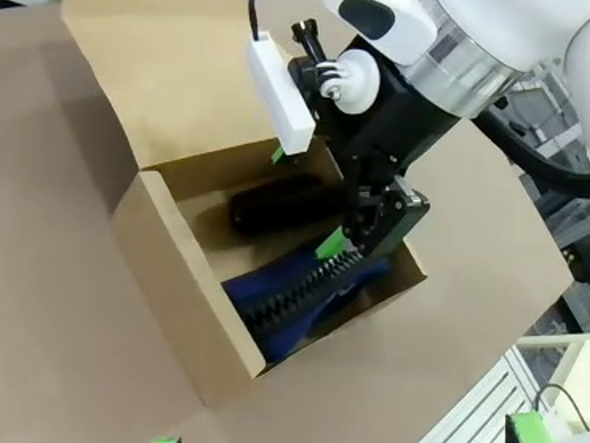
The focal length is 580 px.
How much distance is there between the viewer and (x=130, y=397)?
0.432m

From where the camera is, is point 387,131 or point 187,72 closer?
point 387,131

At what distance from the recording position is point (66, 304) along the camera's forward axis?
1.438 ft

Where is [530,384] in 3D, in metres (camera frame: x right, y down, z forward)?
(0.412, 0.283, 0.932)

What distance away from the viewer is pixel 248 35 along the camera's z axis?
0.607 m

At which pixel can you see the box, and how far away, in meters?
(202, 307), 0.423 meters

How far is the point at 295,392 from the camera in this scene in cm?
51.8

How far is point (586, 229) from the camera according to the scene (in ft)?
7.441

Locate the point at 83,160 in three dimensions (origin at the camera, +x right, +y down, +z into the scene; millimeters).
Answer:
(-193, -58, 506)

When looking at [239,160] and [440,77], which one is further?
[239,160]

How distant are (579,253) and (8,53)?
2.554 metres

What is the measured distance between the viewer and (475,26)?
0.304 meters

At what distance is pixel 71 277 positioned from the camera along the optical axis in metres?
0.451

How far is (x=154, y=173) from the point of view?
1.441ft

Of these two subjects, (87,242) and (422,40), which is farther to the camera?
(87,242)

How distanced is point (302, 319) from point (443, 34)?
0.788 feet

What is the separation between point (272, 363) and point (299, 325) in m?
0.038

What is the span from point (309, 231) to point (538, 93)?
3293mm
